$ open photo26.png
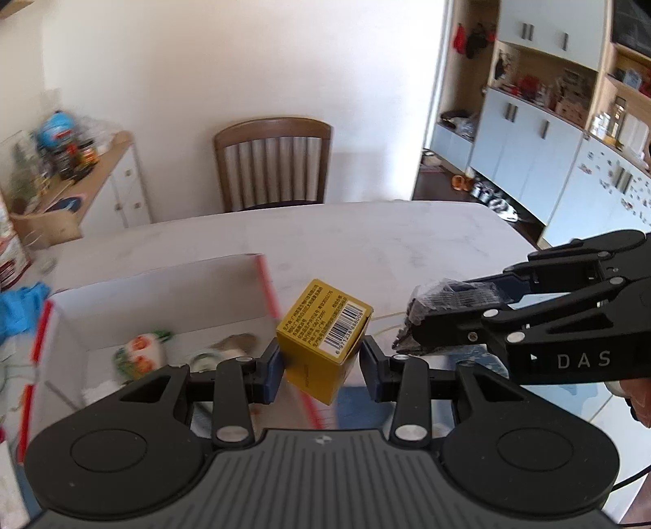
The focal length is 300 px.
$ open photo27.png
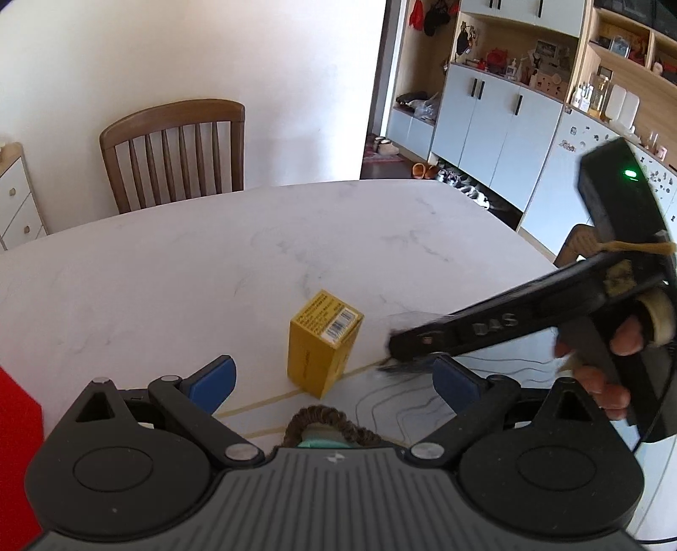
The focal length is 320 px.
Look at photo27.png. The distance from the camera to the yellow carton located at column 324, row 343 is 0.166 metres.
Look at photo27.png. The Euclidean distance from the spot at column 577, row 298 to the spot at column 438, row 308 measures 0.186 metres.
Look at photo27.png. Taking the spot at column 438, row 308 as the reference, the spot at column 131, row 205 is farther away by 0.550 metres.
